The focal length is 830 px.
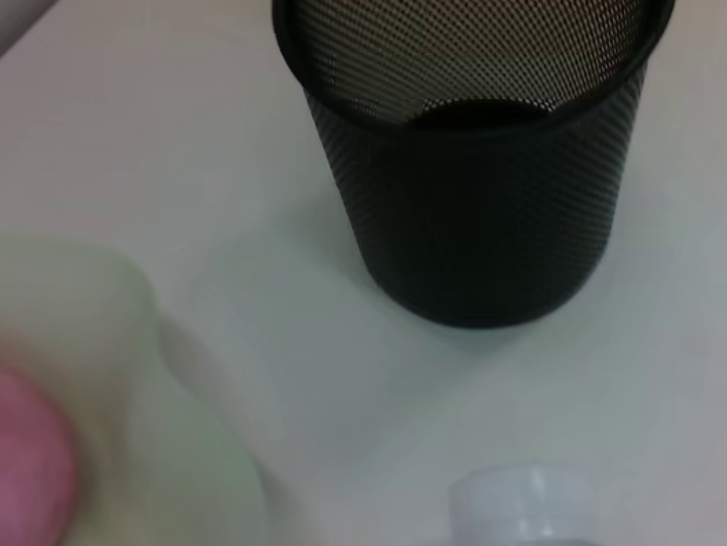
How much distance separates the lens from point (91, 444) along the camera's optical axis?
24.6 centimetres

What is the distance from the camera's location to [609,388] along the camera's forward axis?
23.7cm

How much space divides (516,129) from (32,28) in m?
0.252

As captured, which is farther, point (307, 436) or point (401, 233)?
point (307, 436)

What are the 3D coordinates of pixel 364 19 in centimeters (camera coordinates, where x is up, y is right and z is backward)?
(6.8, 0.0, -22.5)

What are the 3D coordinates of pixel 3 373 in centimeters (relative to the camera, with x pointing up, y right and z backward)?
(-2.7, -9.6, -22.7)

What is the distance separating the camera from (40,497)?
0.708ft

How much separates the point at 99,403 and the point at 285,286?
66 millimetres

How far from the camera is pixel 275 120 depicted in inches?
11.79

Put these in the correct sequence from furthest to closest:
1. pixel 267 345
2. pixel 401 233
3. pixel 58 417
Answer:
pixel 267 345
pixel 58 417
pixel 401 233

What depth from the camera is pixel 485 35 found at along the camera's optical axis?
0.247 meters

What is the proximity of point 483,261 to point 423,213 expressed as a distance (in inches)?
1.08

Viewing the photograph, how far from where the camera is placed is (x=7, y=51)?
0.343m

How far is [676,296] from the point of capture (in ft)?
0.806

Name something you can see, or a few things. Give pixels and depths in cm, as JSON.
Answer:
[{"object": "pen holder", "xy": [476, 169], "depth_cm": 17.0}]

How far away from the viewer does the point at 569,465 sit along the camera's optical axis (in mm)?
230

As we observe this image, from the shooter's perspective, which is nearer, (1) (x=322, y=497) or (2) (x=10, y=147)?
(1) (x=322, y=497)

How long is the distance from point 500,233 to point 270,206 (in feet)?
0.353
